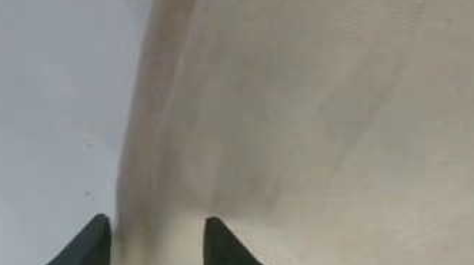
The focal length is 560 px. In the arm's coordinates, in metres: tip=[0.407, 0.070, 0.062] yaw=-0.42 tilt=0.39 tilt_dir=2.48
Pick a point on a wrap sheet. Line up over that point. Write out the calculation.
Wrap sheet: at (371, 86)
Spot straight below the gripper: (190, 159)
Offset right in the picture: about 0.044 m
Offset up in the picture: about 0.029 m
Picture right, in the arm's axes = (cos(yaw), sin(yaw)) = (cos(-0.42), sin(-0.42)) = (0.913, -0.408)
Picture up, in the arm's axes = (-sin(yaw), cos(yaw)) = (0.408, 0.913)
Move = offset right * picture right + offset up * picture up = 0.044 * (0.913, -0.408) + 0.029 * (0.408, 0.913) = (0.052, 0.009) m
Target = tip + move = (0.407, 0.070) + (0.052, 0.009) = (0.459, 0.079) m
Length of the move = sqrt(0.052^2 + 0.009^2) = 0.053 m
Lined up before moving (within 0.02 m)? 0.053 >= 0.02, so no
